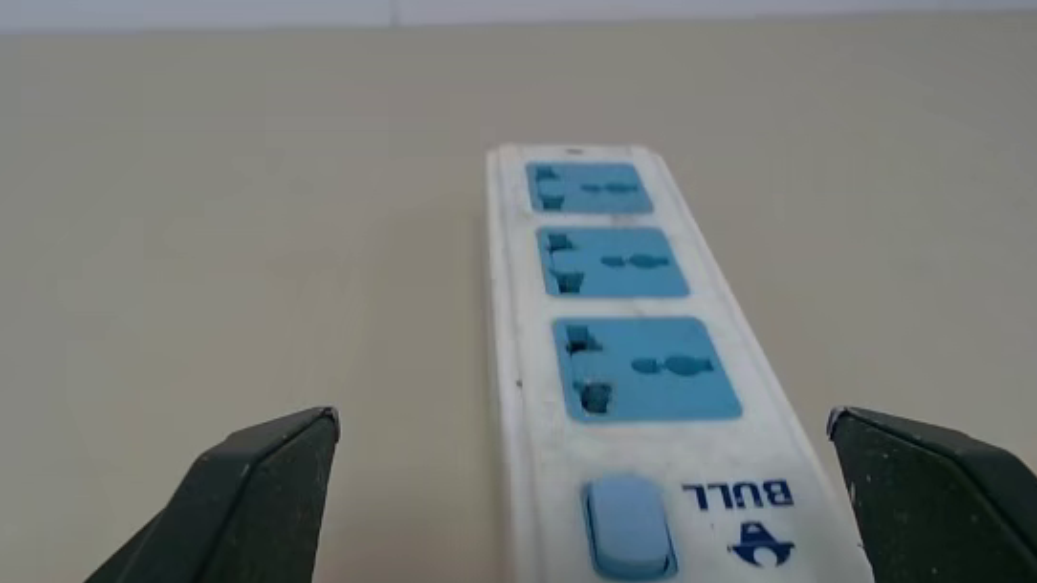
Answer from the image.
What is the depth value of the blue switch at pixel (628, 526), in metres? 0.113
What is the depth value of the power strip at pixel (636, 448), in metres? 0.129
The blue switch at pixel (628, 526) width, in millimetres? 12
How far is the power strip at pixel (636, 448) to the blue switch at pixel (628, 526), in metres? 0.020
